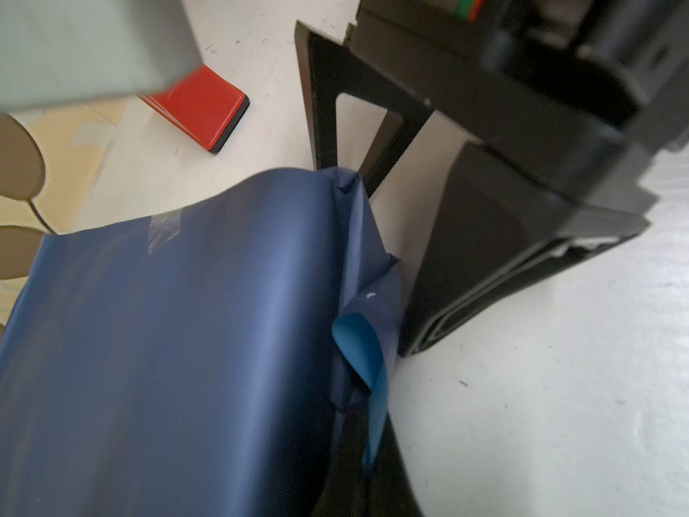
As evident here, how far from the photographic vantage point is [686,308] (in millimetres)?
90

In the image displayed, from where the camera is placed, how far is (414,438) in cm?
12.6

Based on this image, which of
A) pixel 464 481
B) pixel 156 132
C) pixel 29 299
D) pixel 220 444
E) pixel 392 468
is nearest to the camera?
pixel 392 468

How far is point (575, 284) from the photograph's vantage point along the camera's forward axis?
0.110m

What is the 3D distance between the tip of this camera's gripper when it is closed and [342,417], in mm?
12

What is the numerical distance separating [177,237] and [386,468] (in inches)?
4.97

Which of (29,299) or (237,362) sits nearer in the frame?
(237,362)

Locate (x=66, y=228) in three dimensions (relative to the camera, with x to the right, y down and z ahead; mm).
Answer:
(-404, -42, 459)

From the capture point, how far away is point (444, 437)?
119mm

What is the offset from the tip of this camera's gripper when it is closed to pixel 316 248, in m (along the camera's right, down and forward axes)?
(-0.017, -0.054, 0.005)

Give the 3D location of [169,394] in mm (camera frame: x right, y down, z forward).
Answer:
(-60, 44, 105)

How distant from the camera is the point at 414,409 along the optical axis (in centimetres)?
12.9

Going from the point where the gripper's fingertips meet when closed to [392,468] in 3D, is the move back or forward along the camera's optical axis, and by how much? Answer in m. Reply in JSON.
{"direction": "back", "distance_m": 0.029}

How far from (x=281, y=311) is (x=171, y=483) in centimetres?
5.8

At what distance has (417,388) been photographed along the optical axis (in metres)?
0.131

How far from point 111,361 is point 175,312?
0.045 metres

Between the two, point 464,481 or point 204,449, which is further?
point 464,481

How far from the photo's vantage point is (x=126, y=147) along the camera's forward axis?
429mm

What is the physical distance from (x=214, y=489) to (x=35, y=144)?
564mm

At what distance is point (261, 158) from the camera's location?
0.829 feet

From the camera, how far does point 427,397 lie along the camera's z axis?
0.128 meters

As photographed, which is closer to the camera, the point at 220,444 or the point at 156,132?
the point at 220,444

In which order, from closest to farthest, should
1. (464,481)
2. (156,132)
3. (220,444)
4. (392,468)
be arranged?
(392,468)
(220,444)
(464,481)
(156,132)

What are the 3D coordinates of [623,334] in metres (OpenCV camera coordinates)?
(0.104, 0.026, 0.097)

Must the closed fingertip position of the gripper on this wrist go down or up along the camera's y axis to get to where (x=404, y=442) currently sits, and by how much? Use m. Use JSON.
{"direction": "down", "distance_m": 0.027}

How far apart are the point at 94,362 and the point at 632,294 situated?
0.762 feet

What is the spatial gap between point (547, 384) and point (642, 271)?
54 millimetres
